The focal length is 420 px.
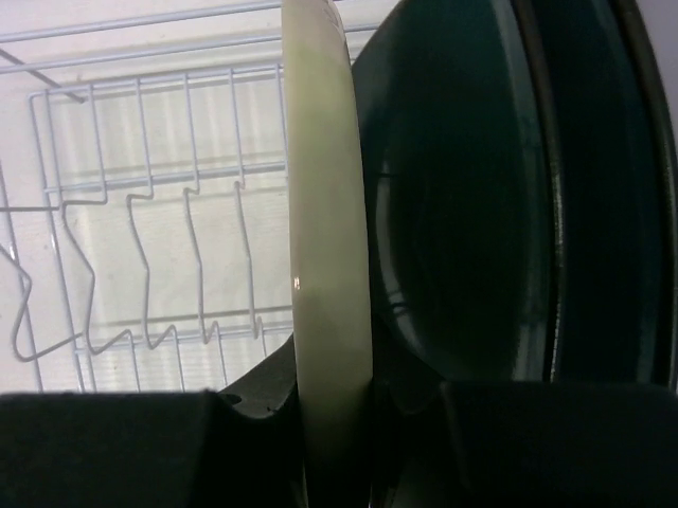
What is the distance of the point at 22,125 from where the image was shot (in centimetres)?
28.6

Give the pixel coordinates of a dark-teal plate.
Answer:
(466, 212)

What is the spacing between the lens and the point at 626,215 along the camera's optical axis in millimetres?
96

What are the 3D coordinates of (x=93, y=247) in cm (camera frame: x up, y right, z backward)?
(0.7, -17.9, -29.5)

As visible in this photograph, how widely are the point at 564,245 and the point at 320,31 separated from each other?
7.5 centimetres

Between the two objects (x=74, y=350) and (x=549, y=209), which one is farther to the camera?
(x=74, y=350)

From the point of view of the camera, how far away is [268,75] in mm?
280

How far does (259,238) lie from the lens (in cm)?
29.3

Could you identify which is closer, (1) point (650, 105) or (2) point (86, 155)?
(1) point (650, 105)

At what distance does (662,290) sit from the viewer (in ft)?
0.317

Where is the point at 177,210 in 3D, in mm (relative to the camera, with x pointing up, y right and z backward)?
(33, -117, -292)

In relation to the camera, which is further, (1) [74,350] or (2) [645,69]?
(1) [74,350]

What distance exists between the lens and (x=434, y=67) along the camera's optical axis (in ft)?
0.409

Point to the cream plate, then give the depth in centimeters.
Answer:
(329, 266), 8.5 centimeters

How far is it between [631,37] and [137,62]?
290mm

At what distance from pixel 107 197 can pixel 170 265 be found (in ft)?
0.211

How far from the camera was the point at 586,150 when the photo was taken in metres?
0.095

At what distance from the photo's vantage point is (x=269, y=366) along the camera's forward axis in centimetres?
9.4
